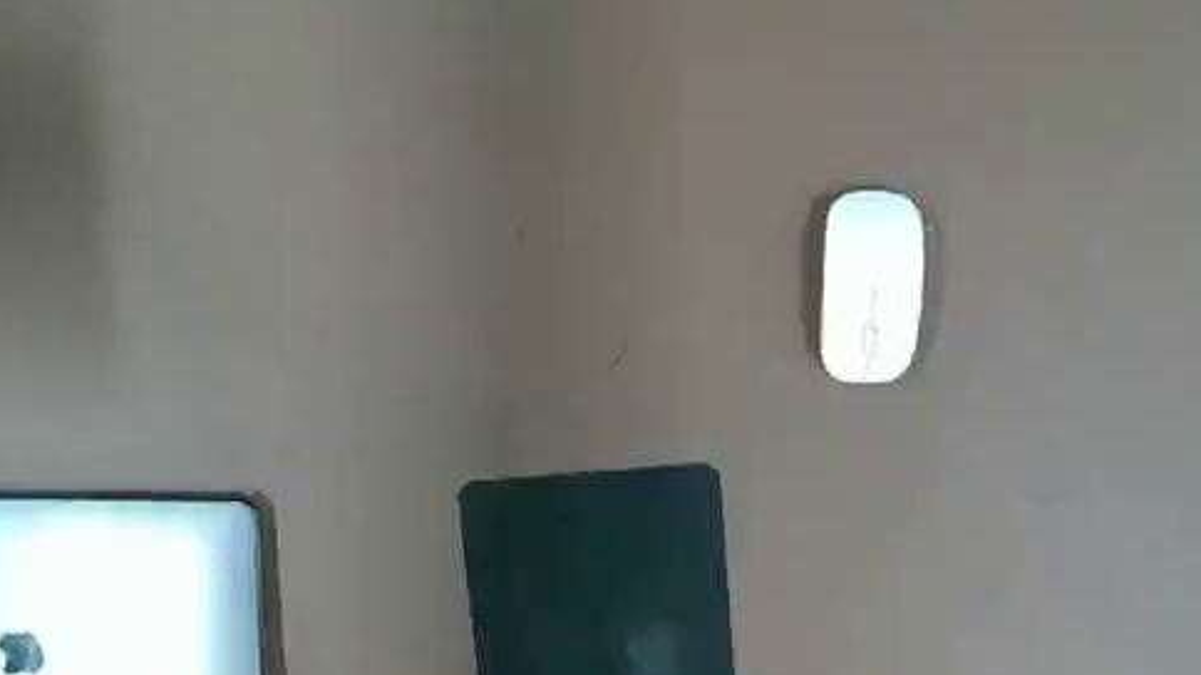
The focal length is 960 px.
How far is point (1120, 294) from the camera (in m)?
0.584
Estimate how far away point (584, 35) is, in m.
0.567
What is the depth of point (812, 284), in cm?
58.5
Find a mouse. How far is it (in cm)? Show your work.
Position in the image: (872, 286)
Edges: (870, 189), (870, 383)
Span in the image = 383 - 189 = 194 px
Actual span ~ 11.5 cm
Depth = focal length * actual span / span in the image = 960 * 11.5 / 194 = 56.9 cm
